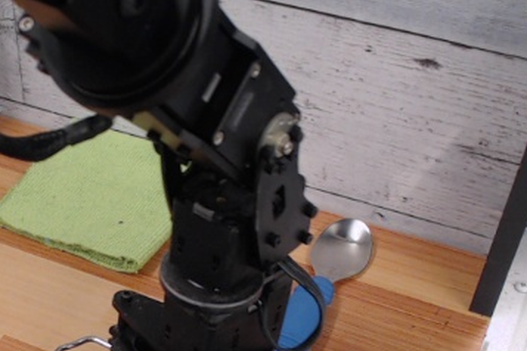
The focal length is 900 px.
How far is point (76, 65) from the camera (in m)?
0.228
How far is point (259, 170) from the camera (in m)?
0.288
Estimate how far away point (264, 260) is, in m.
0.321
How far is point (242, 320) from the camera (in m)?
0.349
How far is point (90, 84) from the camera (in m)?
0.228
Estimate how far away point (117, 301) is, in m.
0.393
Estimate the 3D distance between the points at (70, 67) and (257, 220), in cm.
9.8
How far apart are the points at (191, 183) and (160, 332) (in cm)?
6.9
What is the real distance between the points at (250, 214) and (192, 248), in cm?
2.6
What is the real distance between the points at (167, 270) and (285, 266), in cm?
4.8
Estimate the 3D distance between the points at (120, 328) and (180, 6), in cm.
20.5
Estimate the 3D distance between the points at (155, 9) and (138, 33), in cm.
0.7
